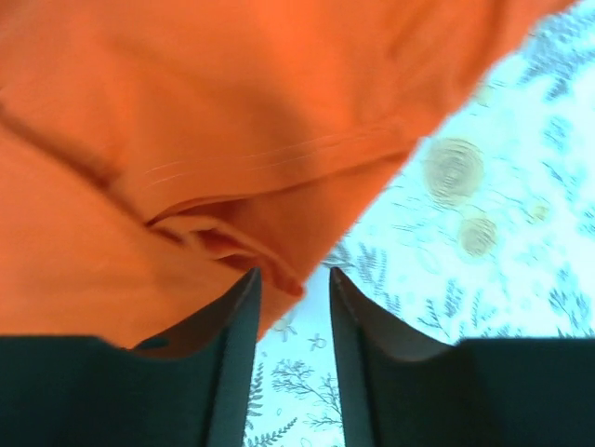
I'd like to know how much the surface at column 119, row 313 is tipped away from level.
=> 9 degrees
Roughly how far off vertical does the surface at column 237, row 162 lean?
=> 55 degrees
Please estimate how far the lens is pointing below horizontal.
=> 77 degrees
